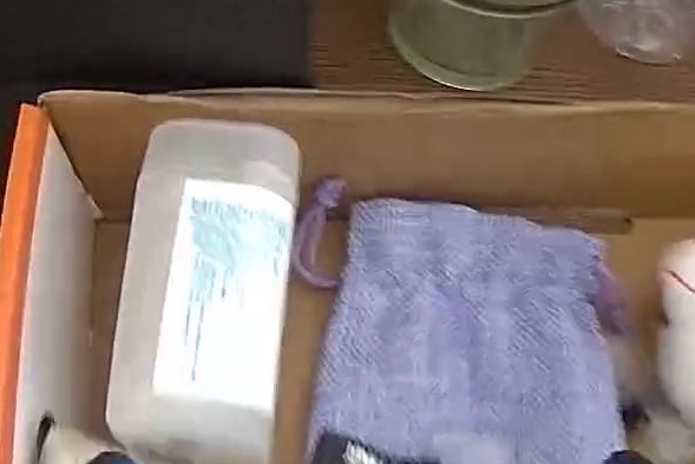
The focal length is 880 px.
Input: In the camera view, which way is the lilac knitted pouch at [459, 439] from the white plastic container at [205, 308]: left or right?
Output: Right
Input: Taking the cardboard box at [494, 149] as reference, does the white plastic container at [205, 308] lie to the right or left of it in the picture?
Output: Left
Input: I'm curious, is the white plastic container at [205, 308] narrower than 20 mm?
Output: No
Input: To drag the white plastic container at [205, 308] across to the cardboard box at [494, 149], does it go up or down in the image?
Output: Up
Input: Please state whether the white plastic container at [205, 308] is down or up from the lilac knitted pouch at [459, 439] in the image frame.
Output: Up
